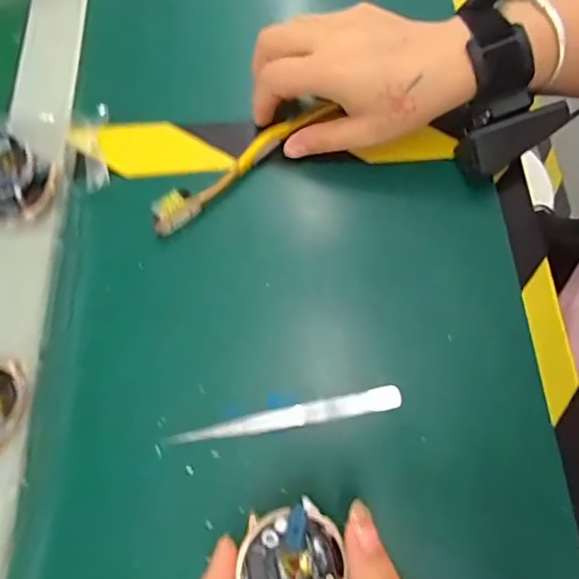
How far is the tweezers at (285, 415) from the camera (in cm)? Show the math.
Edge pixels: (170, 444), (402, 395)
Real span parallel to the image plane ≈ 12.8 cm
Apparent span = √((402 - 170)² + (444 - 395)²) = 237 px
Focal length ≈ 550 px
Depth = focal length · real span / apparent span = 550 · 12.8 / 237 = 29.7 cm
